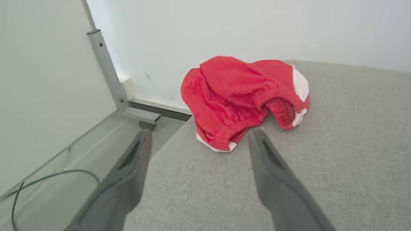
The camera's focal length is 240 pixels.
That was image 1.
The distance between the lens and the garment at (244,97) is 0.330 m.
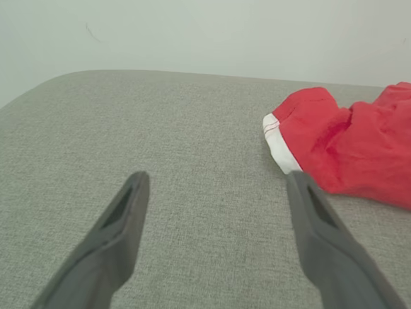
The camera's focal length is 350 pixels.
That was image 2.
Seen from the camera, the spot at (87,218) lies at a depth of 0.253 m.
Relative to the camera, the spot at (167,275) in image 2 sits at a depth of 0.214 m.
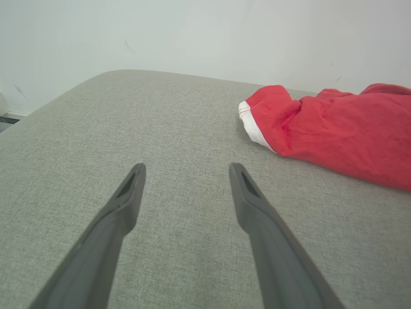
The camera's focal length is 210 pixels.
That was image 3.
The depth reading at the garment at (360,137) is 0.228 m.
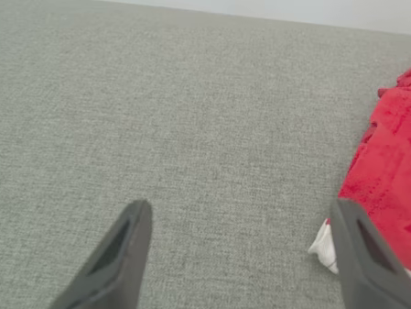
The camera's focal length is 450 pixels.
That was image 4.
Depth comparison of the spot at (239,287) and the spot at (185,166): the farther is the spot at (185,166).
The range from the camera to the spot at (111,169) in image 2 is 0.296 m.
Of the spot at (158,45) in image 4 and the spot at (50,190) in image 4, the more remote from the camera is the spot at (158,45) in image 4.
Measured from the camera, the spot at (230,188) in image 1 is 0.268 m away.
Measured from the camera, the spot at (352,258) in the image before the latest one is 0.176 m away.
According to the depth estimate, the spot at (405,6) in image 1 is 0.473 m from the camera.
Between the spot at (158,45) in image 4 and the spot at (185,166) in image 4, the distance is 0.156 m.
